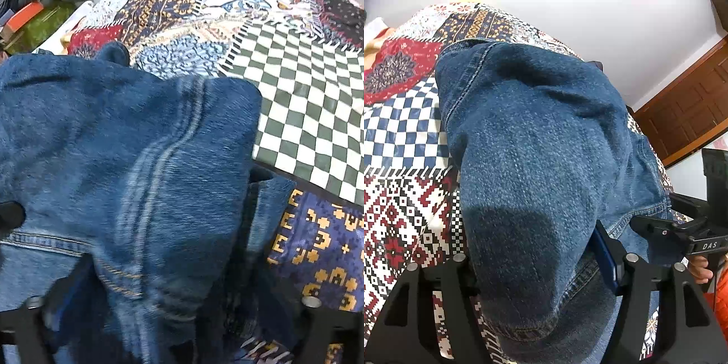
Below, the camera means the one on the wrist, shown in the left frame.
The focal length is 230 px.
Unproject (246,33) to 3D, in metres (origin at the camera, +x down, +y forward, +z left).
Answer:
(-0.158, 0.198, -0.070)

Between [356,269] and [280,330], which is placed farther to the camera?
[356,269]

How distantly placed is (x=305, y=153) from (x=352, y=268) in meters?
0.090

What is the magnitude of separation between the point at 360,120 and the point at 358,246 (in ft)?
0.360

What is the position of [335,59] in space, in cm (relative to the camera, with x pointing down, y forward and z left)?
(-13.5, 18.0, -16.8)

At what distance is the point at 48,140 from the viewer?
0.113 meters

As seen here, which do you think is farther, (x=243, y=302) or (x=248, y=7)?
(x=248, y=7)

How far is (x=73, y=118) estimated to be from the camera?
11.2 cm

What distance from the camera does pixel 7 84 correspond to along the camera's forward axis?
10.5cm

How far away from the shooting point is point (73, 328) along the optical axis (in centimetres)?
6.3

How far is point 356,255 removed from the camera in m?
0.118

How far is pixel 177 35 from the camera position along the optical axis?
0.742 feet

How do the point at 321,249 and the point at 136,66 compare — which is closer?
the point at 321,249

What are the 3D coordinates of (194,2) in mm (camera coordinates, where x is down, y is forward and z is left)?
(-321, 312, -26)

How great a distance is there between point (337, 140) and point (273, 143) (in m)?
0.058

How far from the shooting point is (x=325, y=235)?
130mm

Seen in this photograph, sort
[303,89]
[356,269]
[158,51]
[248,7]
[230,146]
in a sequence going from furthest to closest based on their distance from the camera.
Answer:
[248,7] > [158,51] > [303,89] > [356,269] > [230,146]

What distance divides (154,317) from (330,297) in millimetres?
117

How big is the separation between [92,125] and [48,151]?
0.101ft

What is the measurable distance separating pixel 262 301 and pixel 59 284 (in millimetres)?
81

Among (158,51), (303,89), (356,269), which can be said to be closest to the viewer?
(356,269)

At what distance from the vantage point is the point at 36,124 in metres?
0.110

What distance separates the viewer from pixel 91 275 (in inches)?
3.25
